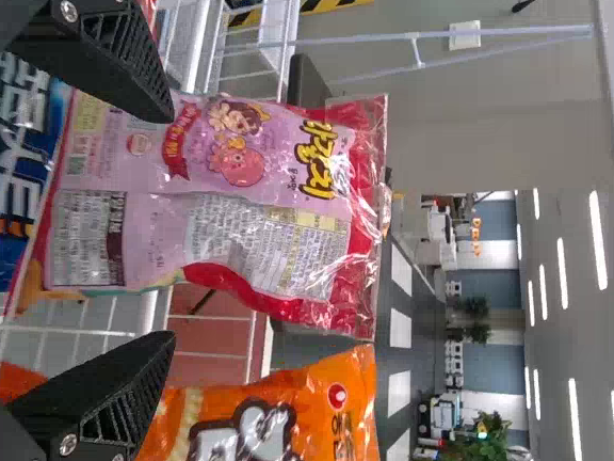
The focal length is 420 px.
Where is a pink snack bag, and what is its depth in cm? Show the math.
Location: (155, 164)
Endpoints: (53, 178), (388, 220)
Size in pixels = sqrt((388 - 53)^2 + (220 - 178)^2) = 338 px
True size: about 20.9 cm
Distance = focal length * true size / size in pixels = 420 * 20.9 / 338 = 26.0 cm
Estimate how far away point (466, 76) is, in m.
1.537
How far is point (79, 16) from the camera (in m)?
0.104
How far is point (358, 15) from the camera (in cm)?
181.5
